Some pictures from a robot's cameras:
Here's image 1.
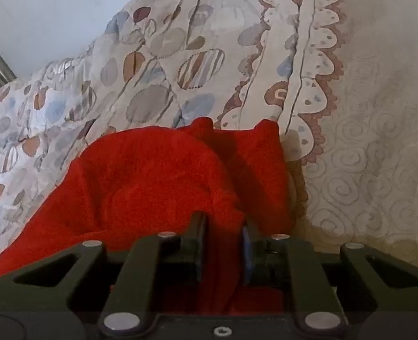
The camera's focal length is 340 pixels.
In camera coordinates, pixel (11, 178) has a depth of 63.4cm.
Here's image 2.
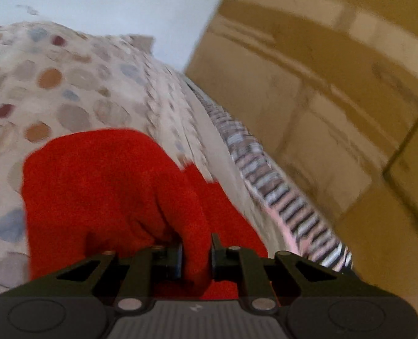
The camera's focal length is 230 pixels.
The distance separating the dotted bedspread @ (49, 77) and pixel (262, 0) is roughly 109.0cm.
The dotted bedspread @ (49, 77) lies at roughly 36.0cm from the camera.
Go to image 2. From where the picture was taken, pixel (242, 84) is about 105.6cm away.
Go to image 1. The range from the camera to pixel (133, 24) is 63.4cm.
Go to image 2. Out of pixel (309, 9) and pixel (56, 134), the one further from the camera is pixel (309, 9).
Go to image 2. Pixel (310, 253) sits 42.6cm from the camera.
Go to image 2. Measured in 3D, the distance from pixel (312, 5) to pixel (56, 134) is 103.9cm.
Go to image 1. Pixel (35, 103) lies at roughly 71.3cm from the camera.
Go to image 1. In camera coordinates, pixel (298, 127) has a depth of 25.6cm.
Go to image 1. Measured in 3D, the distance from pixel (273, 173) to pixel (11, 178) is 64.1cm.
